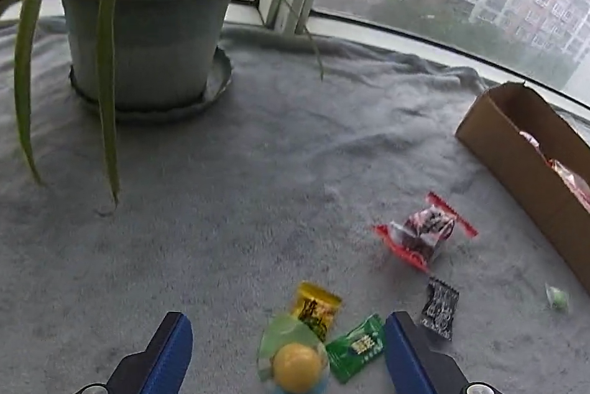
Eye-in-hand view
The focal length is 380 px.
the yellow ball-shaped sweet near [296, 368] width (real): 1.1 in
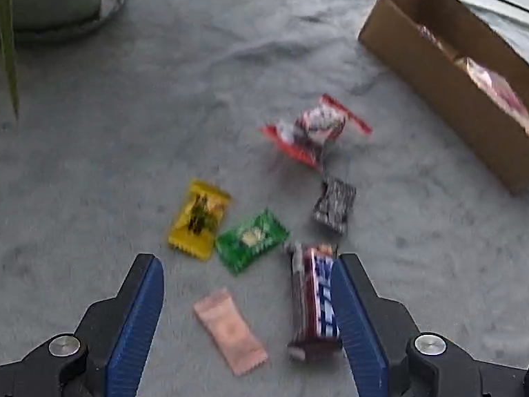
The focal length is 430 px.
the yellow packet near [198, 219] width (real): 1.0 in
